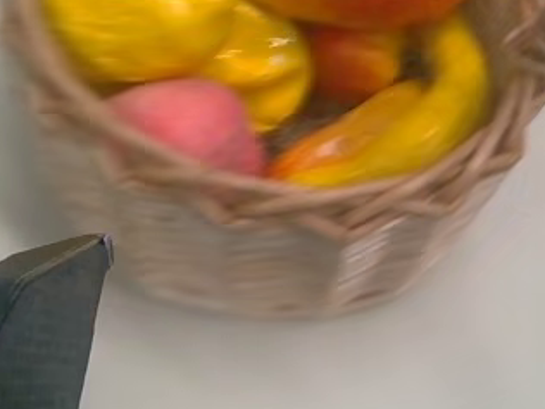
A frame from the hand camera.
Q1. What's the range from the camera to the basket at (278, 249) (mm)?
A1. 207

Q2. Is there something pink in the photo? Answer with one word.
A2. Yes

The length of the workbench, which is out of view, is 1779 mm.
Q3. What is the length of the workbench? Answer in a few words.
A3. 1779 mm

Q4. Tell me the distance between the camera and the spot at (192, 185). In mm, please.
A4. 190

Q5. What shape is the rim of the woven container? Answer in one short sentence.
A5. The rim is rounded.

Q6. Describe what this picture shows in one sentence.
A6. A woven basket holding shiny yellow, orange and red fruit and a pink fruit-like item sits on a pale surface, with a dark gripper tip at the lower left.

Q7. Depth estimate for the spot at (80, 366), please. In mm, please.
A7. 91

